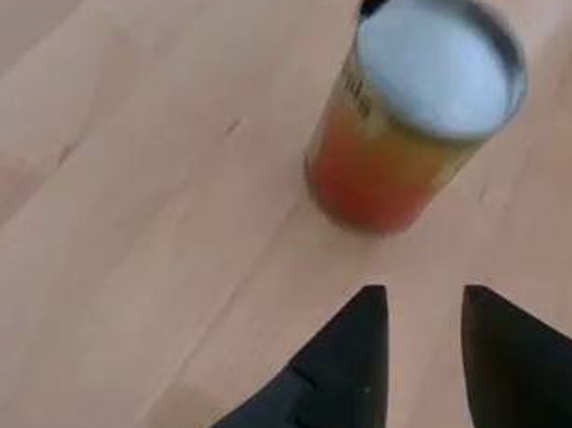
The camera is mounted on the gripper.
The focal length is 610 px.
Operator: Give me the width of the can, please.
Robot: 5.9 cm, roughly.
Operator: Along the viewing direction, how far away is the can?
Robot: 21.4 cm from the camera.
